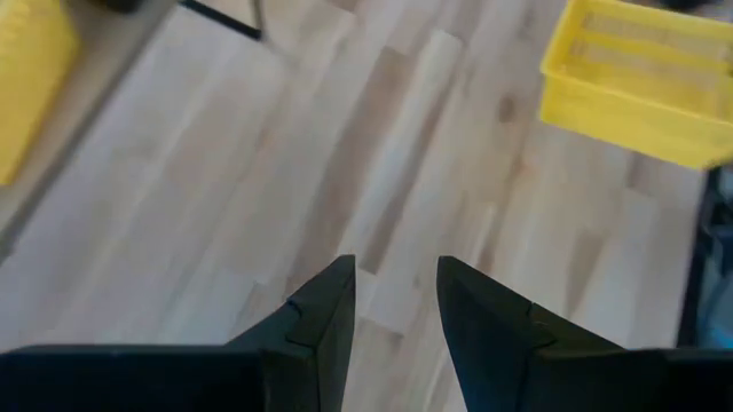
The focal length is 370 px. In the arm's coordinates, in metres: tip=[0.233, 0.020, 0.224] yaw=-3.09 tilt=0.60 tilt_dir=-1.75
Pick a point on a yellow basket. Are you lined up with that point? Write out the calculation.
Yellow basket: pixel (29, 61)
Spot straight below the gripper: (341, 289)
Offset right in the image ≈ -0.166 m
Offset up in the image ≈ 0.105 m
Image right, in the arm's axes = (cos(yaw), sin(yaw)) = (cos(-3.09), sin(-3.09)) = (-0.999, -0.052)
Image up, in the arm's axes = (-sin(yaw), cos(yaw)) = (0.052, -0.999)
Move = offset right · image right + offset up · image up = -0.166 · (-0.999, -0.052) + 0.105 · (0.052, -0.999) = (0.171, -0.096) m
New position = tip + move = (0.233, 0.020) + (0.171, -0.096) = (0.404, -0.076) m
Length of the move = √(0.171² + (-0.096)²) = 0.196 m
Lined up (within 0.02 m)? 0.196 ≥ 0.02, so no
